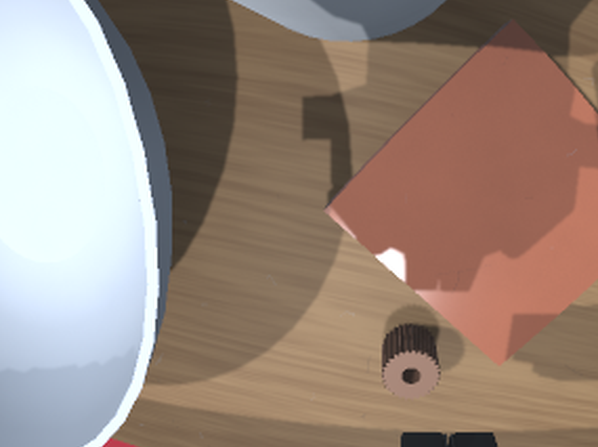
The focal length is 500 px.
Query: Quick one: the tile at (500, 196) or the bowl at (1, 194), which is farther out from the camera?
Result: the bowl
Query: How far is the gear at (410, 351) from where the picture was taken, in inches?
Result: around 6.3in
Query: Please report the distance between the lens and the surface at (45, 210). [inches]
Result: around 7.3in
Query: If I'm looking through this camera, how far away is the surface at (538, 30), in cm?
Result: around 14.2cm
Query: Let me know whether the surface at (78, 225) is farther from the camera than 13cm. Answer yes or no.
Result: yes
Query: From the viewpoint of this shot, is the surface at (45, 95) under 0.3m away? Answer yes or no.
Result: yes
